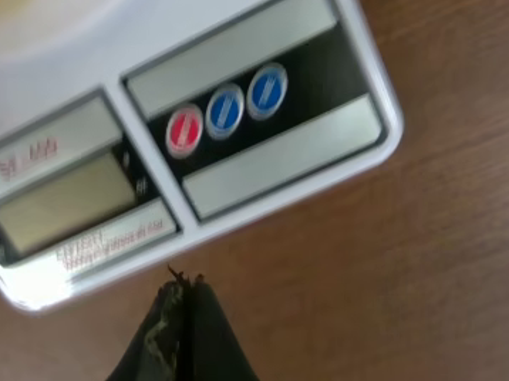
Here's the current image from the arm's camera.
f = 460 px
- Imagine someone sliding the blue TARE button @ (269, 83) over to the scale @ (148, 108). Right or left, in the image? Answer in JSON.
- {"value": "left"}
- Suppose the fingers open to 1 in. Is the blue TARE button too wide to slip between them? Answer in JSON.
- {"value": false}
